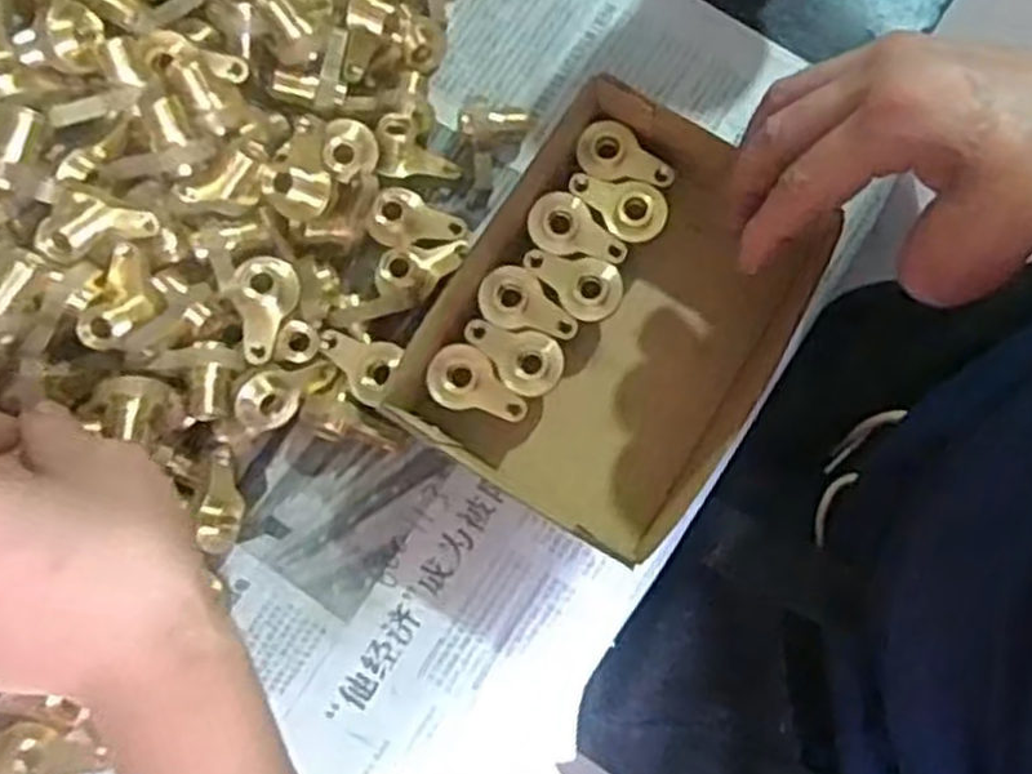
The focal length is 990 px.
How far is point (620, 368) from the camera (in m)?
0.37
